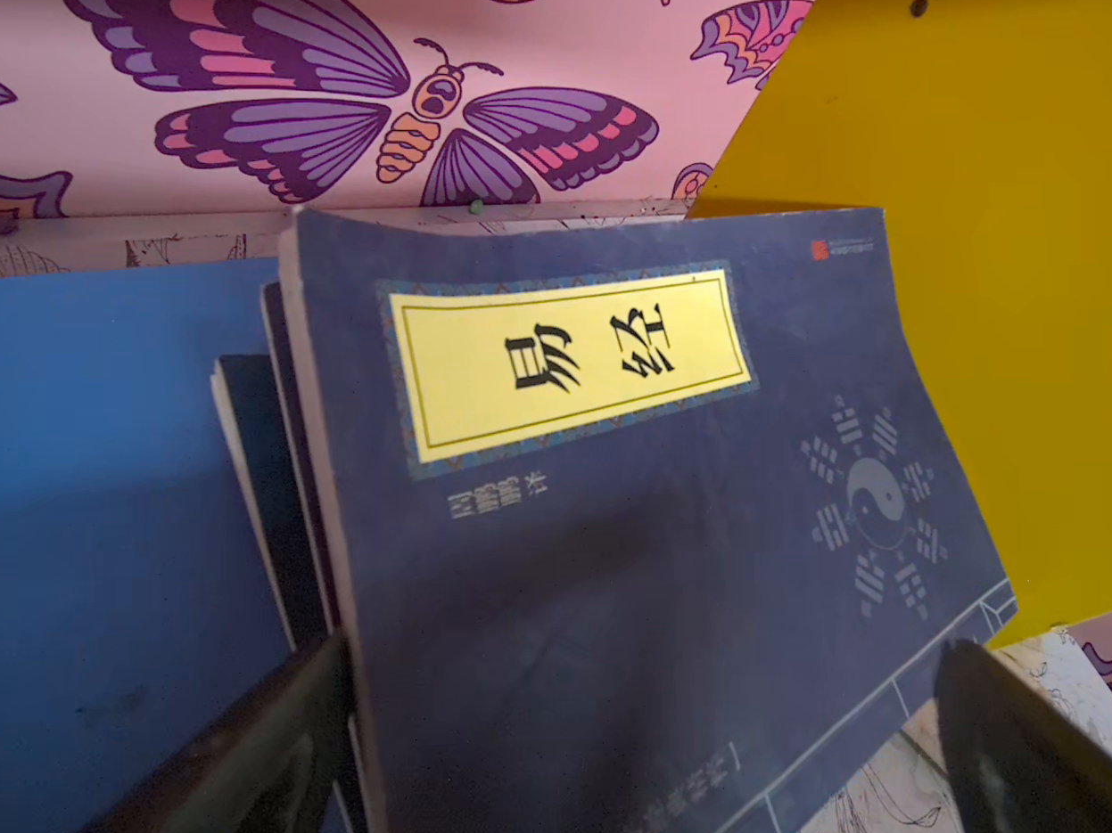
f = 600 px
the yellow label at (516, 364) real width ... 1.2 in
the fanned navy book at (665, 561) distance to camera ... 5.1 in
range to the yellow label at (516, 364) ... 5.0 in
